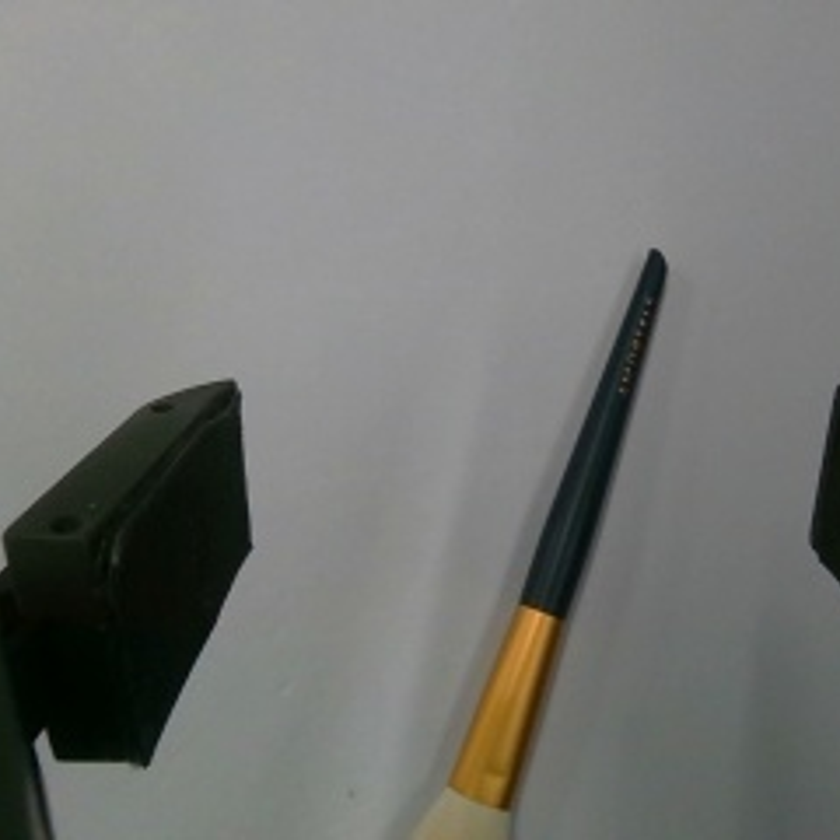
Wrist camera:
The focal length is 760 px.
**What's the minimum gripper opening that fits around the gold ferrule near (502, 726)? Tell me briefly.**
1.4cm wide.

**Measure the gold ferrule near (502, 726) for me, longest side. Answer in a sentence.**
It's 4.6cm long.

